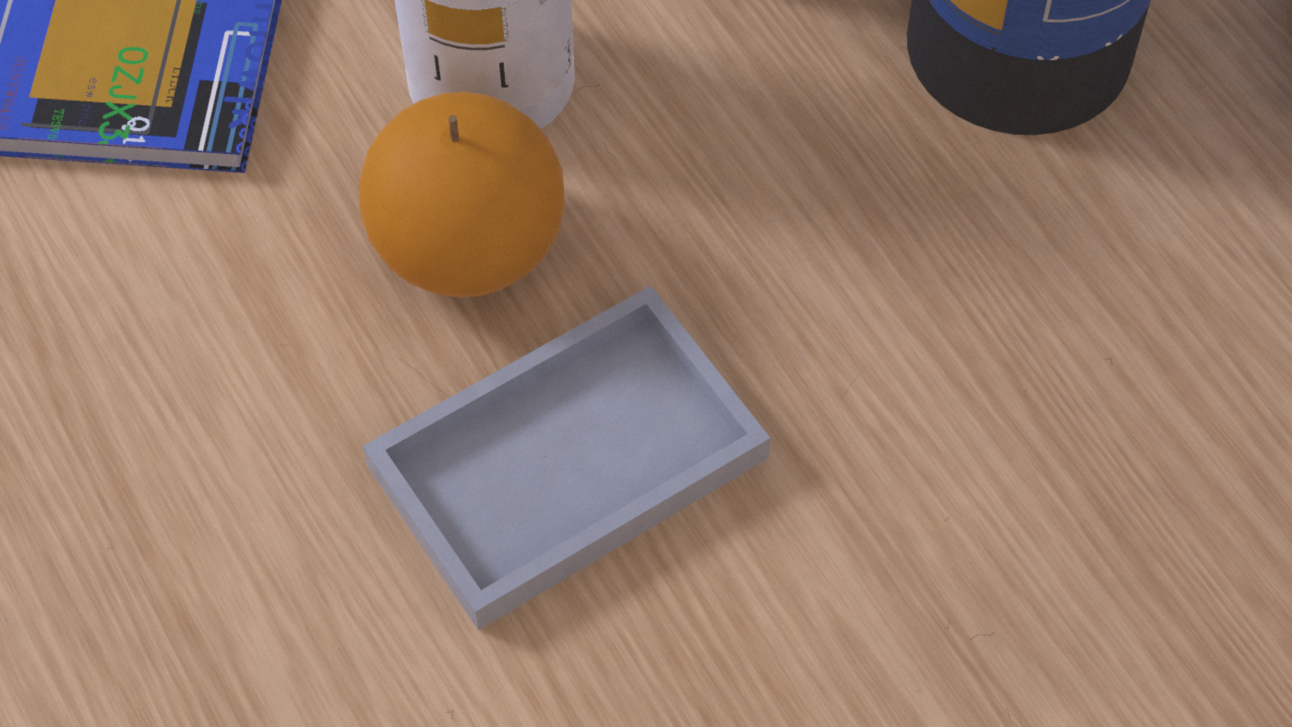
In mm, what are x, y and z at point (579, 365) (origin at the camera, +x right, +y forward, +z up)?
(-21, 721, -1)

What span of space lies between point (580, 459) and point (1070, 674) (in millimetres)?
157

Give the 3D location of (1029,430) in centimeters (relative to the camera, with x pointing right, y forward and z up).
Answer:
(11.7, 71.2, -2.0)

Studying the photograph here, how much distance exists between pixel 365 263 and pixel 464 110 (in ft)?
0.226

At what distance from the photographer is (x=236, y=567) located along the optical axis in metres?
0.690

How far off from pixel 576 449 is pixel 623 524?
0.114 ft

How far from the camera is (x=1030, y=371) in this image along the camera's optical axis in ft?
2.370

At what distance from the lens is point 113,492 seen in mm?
702

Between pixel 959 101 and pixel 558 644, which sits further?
pixel 959 101

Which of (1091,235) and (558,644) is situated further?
(1091,235)

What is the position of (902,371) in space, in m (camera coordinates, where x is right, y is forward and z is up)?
(0.079, 0.723, -0.002)

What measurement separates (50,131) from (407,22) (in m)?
0.125

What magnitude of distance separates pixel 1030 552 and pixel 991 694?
0.047 meters

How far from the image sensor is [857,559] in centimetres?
69.0

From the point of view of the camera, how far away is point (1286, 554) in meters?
0.690

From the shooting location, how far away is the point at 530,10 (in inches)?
28.21

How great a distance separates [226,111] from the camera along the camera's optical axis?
0.761 meters

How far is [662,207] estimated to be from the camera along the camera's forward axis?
0.754 meters

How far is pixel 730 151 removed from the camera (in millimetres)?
765

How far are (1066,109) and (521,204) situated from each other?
0.187 metres

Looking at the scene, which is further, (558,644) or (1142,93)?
(1142,93)
